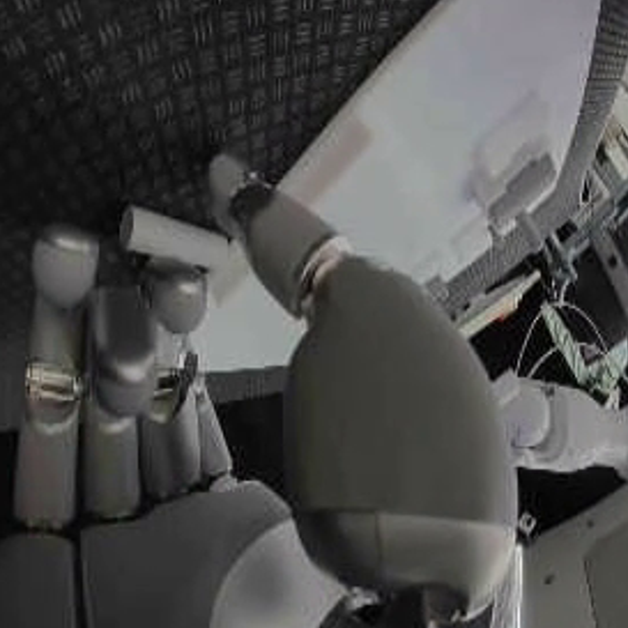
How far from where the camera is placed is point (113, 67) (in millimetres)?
64

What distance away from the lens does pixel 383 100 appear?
123 mm

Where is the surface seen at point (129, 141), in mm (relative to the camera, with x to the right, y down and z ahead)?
(-60, -47, 84)

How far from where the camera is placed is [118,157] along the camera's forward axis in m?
0.086

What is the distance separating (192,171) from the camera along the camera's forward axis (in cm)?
10.9

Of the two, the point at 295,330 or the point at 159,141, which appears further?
the point at 295,330

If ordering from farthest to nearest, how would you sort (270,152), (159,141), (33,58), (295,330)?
1. (295,330)
2. (270,152)
3. (159,141)
4. (33,58)

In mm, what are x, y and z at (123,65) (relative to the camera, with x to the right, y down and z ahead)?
(-51, -58, 65)

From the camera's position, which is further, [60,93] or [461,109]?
[461,109]

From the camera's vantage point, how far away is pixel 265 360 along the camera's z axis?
0.330 meters

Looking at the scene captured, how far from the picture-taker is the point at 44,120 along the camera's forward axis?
6.1 centimetres

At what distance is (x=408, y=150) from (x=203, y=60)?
4.58 inches

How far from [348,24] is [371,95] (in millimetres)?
30

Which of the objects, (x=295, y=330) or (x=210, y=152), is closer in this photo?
(x=210, y=152)

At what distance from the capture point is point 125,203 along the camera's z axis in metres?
0.102

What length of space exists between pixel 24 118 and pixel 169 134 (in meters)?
0.049

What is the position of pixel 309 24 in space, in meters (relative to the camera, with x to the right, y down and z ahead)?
(0.003, -0.076, 0.086)

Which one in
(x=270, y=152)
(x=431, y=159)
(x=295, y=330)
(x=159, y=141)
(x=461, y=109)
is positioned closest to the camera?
(x=159, y=141)

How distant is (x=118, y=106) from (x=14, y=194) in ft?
0.154

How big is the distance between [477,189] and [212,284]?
0.201 metres

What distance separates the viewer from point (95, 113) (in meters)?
0.070

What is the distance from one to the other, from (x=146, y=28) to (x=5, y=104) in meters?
0.046

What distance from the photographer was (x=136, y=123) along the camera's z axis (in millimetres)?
81
